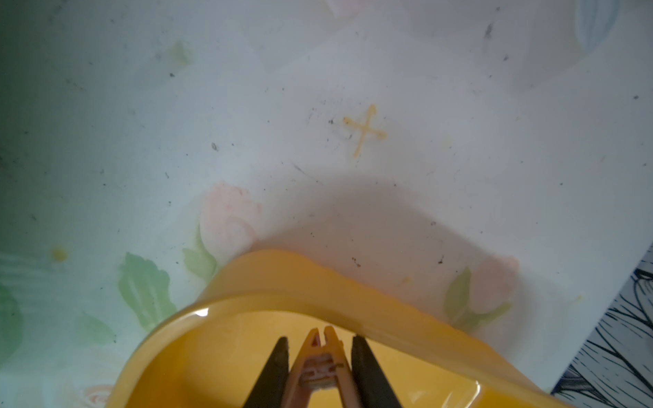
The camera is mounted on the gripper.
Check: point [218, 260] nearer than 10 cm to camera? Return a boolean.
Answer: false
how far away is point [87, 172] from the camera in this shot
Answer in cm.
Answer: around 11.6 cm
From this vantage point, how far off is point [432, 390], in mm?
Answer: around 178 mm
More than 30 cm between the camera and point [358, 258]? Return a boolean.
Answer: false
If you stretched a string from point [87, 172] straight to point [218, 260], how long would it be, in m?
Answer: around 0.077 m
